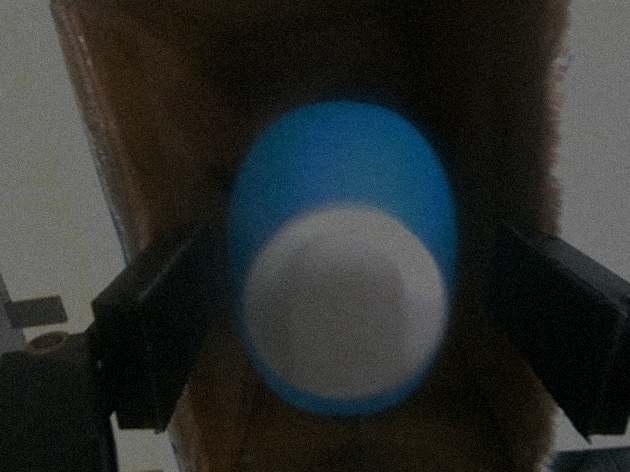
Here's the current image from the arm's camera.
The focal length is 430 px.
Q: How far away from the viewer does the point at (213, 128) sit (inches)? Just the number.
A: 6.5
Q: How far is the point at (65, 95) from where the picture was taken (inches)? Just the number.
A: 10.4
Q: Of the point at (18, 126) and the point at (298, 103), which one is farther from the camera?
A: point at (18, 126)
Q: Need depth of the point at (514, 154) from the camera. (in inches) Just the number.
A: 4.1
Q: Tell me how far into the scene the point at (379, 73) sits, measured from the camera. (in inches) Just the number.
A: 9.1
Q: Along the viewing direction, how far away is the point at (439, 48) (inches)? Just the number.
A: 6.4
